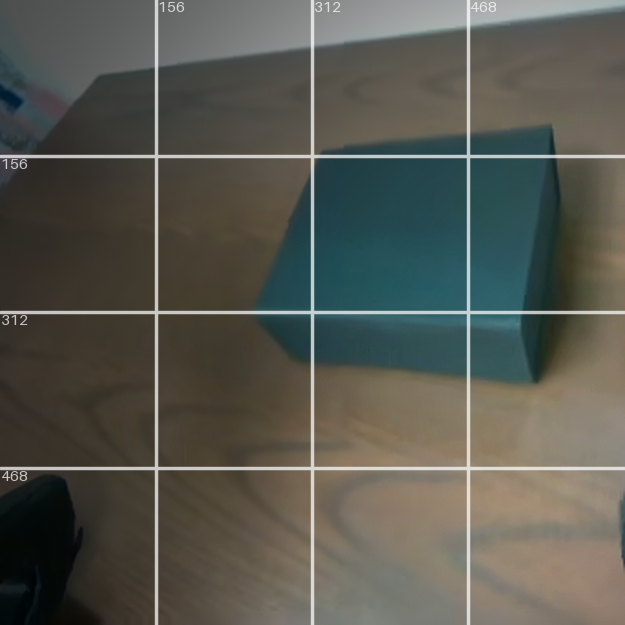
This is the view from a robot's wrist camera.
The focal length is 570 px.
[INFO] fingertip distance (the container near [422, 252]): 0.32 meters
